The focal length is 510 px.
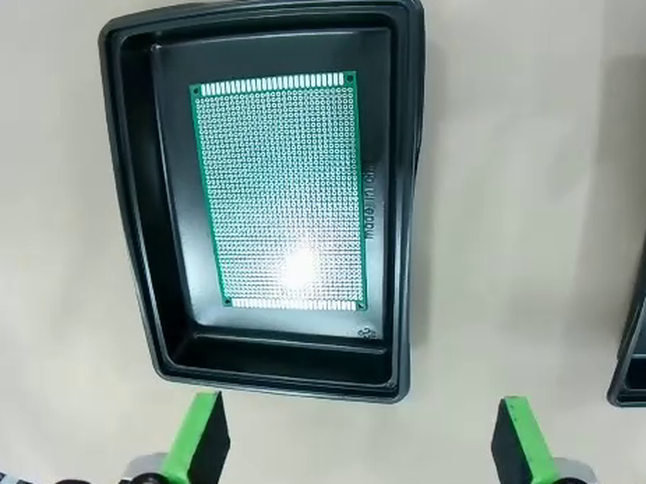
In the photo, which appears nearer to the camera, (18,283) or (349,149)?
(349,149)

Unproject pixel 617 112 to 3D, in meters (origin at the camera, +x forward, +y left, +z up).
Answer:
(0.194, -0.132, 0.061)

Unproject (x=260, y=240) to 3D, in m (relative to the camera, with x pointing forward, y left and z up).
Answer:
(0.254, 0.032, 0.001)

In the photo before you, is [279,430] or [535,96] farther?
[279,430]

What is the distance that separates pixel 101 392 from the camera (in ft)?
1.074

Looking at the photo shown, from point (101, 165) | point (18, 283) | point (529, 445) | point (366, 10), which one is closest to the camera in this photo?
point (529, 445)

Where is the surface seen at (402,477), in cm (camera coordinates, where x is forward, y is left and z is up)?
(30.2, -5.1, -15.6)

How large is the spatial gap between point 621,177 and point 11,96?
334mm

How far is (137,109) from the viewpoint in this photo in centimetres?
22.0

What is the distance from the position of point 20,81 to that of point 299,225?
7.38 inches

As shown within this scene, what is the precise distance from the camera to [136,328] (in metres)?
0.294

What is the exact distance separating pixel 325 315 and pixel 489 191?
107 millimetres

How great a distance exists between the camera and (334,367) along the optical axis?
0.841 feet

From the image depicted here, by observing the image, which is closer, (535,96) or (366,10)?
(366,10)

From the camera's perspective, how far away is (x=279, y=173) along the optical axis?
0.238 metres

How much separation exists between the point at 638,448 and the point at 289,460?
0.775 ft

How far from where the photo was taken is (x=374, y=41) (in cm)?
20.5

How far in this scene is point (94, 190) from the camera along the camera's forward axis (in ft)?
0.860

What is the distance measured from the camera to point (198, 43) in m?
0.220

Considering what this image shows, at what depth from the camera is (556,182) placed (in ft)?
0.699

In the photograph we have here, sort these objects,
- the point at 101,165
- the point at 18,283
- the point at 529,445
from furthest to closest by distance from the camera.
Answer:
1. the point at 18,283
2. the point at 101,165
3. the point at 529,445

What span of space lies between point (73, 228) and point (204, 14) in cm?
15.8

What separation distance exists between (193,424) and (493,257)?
0.165m
